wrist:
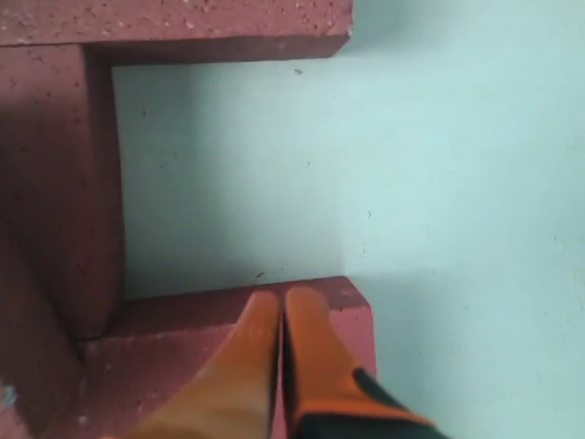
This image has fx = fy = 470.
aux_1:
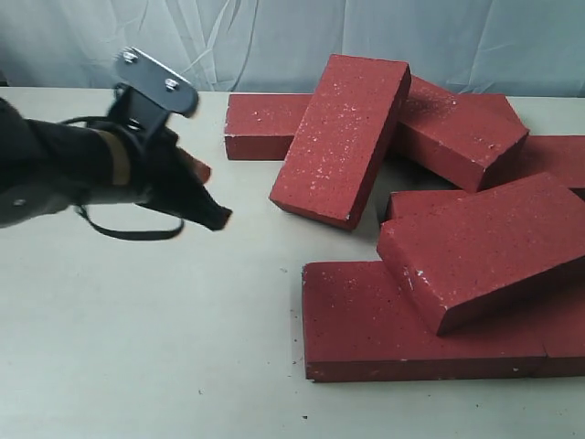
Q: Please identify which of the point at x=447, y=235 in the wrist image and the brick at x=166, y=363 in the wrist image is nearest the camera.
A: brick at x=166, y=363 in the wrist image
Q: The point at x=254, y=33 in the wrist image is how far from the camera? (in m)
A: 0.193
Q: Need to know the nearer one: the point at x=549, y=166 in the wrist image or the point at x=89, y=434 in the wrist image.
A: point at x=89, y=434 in the wrist image
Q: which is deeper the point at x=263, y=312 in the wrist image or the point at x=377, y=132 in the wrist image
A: point at x=377, y=132 in the wrist image
